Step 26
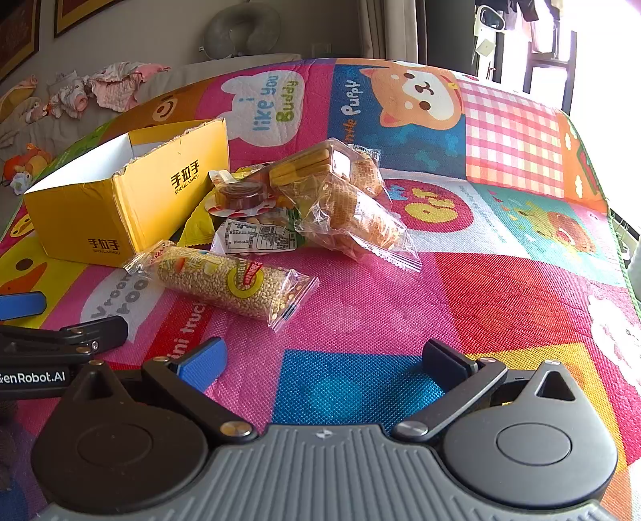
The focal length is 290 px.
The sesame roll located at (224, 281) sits 167 mm from the camera.
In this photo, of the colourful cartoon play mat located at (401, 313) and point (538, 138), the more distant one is point (538, 138).
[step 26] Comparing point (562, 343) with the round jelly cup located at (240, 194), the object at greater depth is the round jelly cup located at (240, 194).
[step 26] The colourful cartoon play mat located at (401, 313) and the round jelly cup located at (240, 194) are 150 mm apart.
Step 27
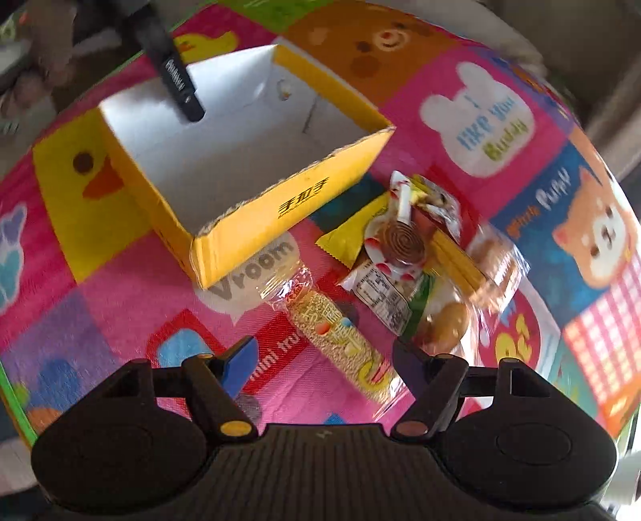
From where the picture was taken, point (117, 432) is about 46 mm away.
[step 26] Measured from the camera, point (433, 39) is 646 mm away.
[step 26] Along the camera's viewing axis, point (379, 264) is 214 mm out.
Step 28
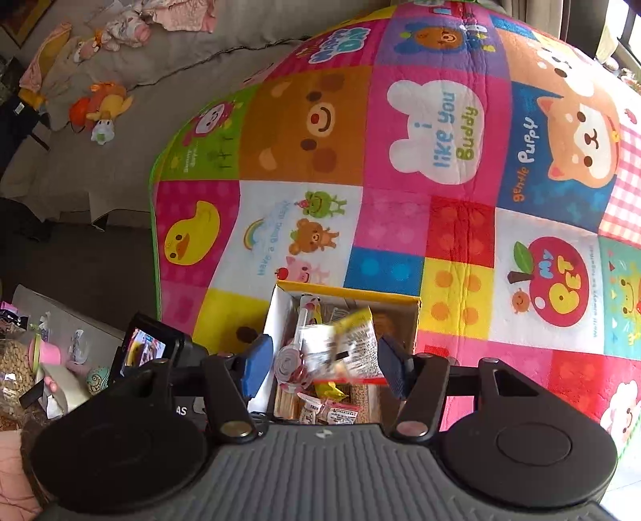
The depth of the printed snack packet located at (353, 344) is 308 mm.
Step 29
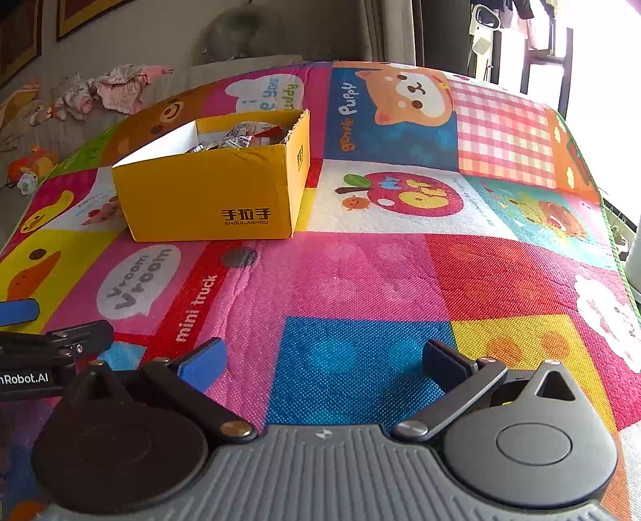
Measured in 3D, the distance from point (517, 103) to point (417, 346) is 491 mm.
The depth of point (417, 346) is 157 mm.
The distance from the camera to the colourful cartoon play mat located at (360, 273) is 207 mm.
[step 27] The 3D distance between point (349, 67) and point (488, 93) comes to 188 mm.
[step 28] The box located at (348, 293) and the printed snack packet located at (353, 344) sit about 54 mm from each other.
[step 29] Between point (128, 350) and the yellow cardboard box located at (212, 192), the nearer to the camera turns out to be point (128, 350).
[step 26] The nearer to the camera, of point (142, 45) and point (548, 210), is point (548, 210).
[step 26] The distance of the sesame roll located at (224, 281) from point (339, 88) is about 350 mm.
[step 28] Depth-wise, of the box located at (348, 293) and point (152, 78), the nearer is the box located at (348, 293).
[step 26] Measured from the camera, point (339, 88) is 375 mm away.
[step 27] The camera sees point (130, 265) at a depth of 195 mm.
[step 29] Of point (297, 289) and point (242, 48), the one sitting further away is point (242, 48).
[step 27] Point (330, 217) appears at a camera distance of 271 mm.
